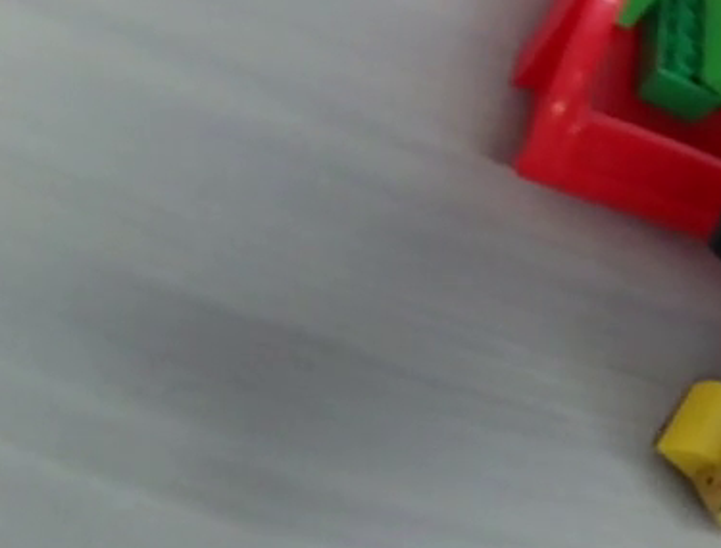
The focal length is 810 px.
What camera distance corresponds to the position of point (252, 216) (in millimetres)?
261

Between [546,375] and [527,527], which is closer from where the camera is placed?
[527,527]

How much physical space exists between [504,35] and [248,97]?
0.109 m

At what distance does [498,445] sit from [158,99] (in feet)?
0.535

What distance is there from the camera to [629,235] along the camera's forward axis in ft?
0.958

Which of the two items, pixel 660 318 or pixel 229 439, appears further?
pixel 660 318

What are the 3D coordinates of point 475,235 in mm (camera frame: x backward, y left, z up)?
(-277, -40, 13)

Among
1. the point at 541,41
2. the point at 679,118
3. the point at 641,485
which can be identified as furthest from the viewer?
the point at 679,118

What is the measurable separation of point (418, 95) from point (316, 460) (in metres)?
0.137

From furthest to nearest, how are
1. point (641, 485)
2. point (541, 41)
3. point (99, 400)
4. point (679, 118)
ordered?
point (679, 118) > point (541, 41) > point (641, 485) > point (99, 400)

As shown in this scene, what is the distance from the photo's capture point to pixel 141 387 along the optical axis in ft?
0.766

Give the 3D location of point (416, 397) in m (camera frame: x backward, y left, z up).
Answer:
(-0.252, -0.017, -0.038)

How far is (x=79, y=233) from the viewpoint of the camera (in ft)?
0.803

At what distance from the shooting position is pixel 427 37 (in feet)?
0.992

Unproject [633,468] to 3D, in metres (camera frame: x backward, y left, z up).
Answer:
(-0.259, -0.092, -0.067)

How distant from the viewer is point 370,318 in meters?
0.258

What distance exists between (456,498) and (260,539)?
0.063 m

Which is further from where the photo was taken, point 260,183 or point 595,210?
point 595,210

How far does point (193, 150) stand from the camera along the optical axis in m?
0.264

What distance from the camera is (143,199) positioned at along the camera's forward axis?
25.4 centimetres

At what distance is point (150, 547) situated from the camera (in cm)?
21.7
